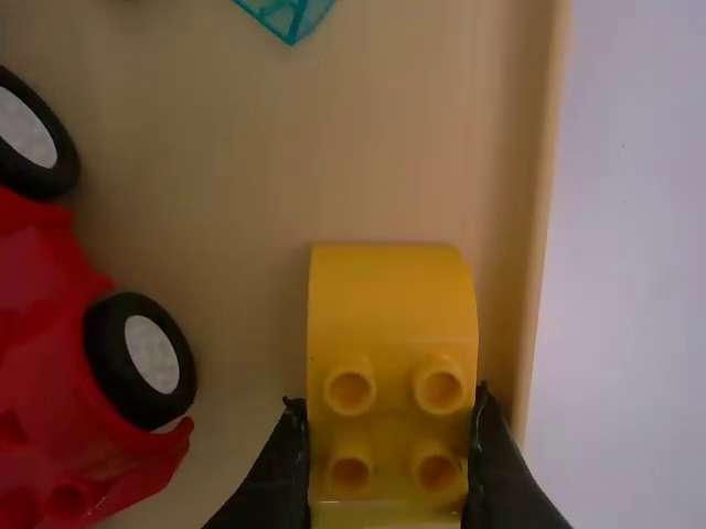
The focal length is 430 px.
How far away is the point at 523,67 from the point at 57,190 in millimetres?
99

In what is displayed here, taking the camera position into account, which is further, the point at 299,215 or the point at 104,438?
the point at 299,215

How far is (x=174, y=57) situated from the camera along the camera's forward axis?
9.1 cm

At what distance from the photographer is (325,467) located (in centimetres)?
6.4

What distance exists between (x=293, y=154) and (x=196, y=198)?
0.024 metres

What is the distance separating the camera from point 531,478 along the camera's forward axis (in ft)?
0.204

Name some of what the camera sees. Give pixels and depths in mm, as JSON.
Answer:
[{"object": "yellow block", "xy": [392, 320], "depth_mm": 77}]

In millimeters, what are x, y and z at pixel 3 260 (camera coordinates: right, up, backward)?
(-60, 1, -71)

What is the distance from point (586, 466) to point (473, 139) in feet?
0.287

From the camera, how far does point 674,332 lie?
0.106 metres

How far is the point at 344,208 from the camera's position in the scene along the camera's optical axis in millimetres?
96

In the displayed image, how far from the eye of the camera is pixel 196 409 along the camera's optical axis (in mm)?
103

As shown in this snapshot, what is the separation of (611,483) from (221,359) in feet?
0.342

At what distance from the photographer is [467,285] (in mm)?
84

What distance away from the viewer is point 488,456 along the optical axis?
67 millimetres

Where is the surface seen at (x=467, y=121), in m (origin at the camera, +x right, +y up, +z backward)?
(0.023, 0.032, -0.094)
